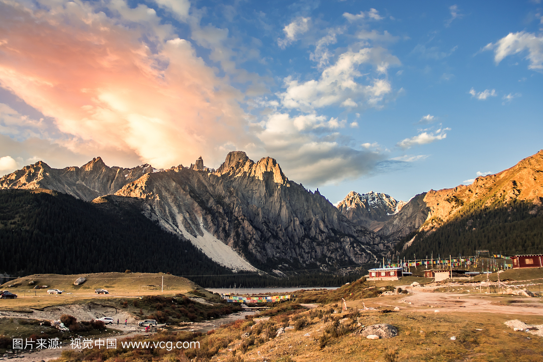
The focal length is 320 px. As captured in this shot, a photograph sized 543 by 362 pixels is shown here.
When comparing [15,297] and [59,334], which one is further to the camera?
[15,297]

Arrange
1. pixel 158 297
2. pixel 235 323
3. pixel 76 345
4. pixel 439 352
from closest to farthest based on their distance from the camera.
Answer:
1. pixel 439 352
2. pixel 76 345
3. pixel 235 323
4. pixel 158 297

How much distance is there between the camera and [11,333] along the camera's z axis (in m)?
39.9

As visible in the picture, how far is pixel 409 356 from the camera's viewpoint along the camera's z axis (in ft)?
59.2

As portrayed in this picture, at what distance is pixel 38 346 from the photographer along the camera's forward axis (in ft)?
129

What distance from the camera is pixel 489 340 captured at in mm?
19344

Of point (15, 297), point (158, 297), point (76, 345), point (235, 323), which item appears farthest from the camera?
point (158, 297)

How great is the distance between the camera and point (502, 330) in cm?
2122

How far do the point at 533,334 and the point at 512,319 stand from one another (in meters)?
5.47

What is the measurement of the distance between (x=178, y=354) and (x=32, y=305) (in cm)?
3489

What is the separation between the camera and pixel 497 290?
168 feet

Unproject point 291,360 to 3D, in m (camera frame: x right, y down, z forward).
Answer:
(1.31, 11.74, 20.77)

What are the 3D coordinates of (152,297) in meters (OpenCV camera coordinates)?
(-28.39, 27.85, 76.06)

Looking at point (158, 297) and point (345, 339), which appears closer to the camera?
point (345, 339)

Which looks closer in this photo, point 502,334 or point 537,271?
point 502,334

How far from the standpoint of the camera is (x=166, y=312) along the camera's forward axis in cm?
6919

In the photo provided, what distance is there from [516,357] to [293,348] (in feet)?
45.8

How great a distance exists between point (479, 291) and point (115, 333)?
58.8 m

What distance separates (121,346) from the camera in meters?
39.2

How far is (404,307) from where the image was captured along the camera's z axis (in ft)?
120

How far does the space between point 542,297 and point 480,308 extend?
12.9 m

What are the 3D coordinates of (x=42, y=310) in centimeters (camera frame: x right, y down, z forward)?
(-3618, 2051, 5034)

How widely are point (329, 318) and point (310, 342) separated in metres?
7.89
